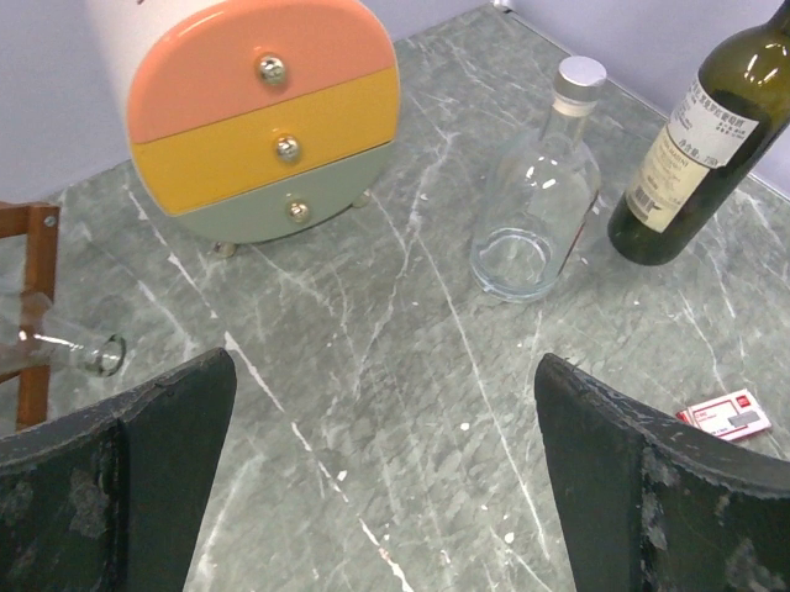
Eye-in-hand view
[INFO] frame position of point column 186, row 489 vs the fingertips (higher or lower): lower
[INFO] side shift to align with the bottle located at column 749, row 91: 24cm right
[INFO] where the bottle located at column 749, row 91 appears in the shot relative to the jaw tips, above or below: above
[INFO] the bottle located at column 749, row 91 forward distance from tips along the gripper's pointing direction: 26cm
